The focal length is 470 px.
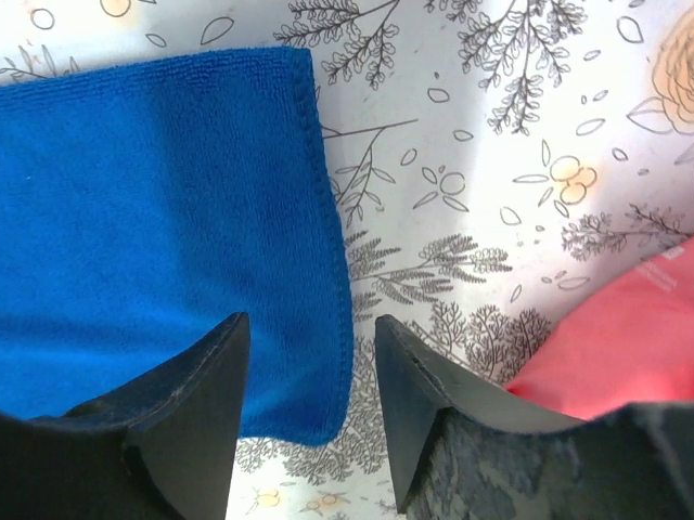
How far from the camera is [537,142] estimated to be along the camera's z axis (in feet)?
0.509

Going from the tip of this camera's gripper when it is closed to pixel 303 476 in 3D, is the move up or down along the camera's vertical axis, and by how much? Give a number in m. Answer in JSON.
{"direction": "down", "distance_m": 0.083}

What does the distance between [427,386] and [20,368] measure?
0.571 ft

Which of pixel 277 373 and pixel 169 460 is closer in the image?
pixel 169 460

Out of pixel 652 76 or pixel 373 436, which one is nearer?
pixel 652 76

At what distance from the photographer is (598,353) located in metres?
0.160

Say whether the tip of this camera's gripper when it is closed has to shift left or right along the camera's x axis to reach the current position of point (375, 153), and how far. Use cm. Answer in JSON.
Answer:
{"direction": "right", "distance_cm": 2.1}

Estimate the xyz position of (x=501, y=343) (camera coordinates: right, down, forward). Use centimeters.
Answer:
(6.1, 3.3, 19.0)

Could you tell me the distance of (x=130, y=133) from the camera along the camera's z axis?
0.145 metres

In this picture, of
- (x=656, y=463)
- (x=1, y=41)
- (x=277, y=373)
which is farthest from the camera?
(x=277, y=373)

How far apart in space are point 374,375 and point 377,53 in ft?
0.399

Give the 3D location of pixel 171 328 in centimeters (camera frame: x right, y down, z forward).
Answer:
(-6.8, 2.7, 17.6)

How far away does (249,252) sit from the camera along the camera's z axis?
6.48 inches

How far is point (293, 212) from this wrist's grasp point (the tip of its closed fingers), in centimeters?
3.7

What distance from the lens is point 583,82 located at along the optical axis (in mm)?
148

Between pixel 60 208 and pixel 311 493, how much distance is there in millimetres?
170

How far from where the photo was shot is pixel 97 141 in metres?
0.145

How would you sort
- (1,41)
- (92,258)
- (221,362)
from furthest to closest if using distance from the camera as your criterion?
1. (92,258)
2. (1,41)
3. (221,362)

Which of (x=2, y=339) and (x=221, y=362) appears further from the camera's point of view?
(x=2, y=339)

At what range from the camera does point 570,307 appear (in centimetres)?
18.4

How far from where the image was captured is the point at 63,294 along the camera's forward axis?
16.7cm

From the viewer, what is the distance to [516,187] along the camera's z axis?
0.531 feet

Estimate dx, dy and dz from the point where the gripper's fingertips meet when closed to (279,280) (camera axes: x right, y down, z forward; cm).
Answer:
(-1.3, -1.2, 2.0)

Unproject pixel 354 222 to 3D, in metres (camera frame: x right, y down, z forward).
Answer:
(0.002, -0.013, 0.164)

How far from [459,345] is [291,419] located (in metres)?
0.075

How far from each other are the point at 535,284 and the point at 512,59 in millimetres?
80

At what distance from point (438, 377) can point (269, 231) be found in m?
0.088
